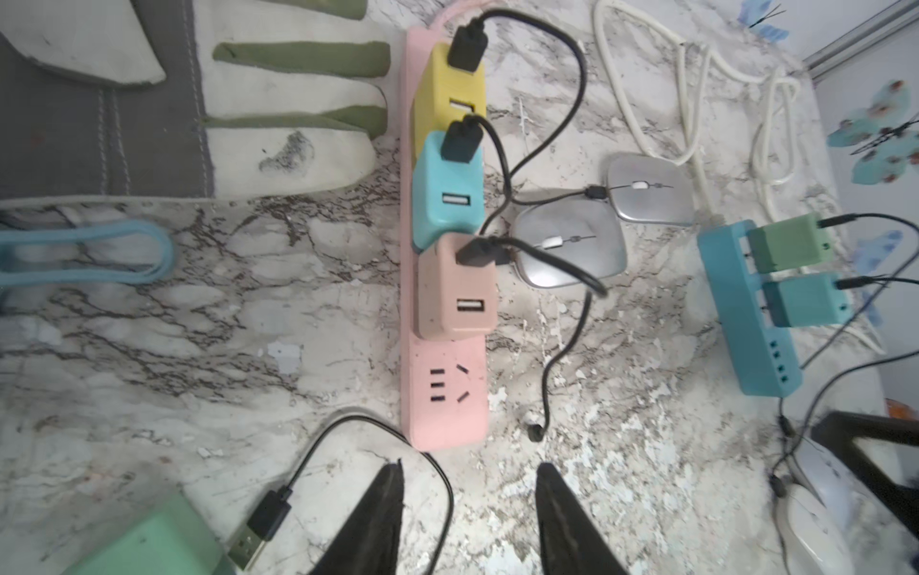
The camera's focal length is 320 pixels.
- Please estimate how far the pink power strip @ (443, 394) lies ahead of the gripper tips along its pointing axis.
A. 6.6 centimetres B. 13.9 centimetres C. 9.6 centimetres
- A. 6.6 centimetres
- Please estimate how far the blue power strip @ (745, 307) lies ahead of the gripper tips along its pointing axis.
A. 20.5 centimetres B. 10.7 centimetres
- A. 20.5 centimetres
- lateral delta fingertips to the blue power strip @ (745, 307)
A. right by 26.8 centimetres B. left by 26.8 centimetres
- A. right by 26.8 centimetres
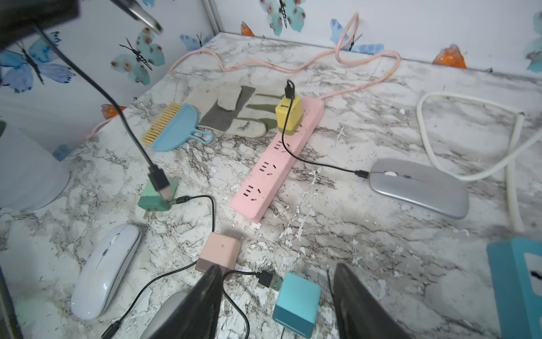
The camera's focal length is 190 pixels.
- Please estimate how far the unplugged USB plug @ (270, 280) lies ahead of the gripper tips along its pointing axis.
A. 17.7 centimetres B. 8.3 centimetres C. 38.0 centimetres
- B. 8.3 centimetres
- Please estimate how far the teal charger @ (295, 305) lies ahead of the gripper tips along its pointing axis.
A. 5.2 centimetres B. 2.5 centimetres
- A. 5.2 centimetres
- lateral delta fingertips to the teal charger @ (295, 305)
A. left by 2.3 centimetres B. right by 2.3 centimetres
- B. right by 2.3 centimetres
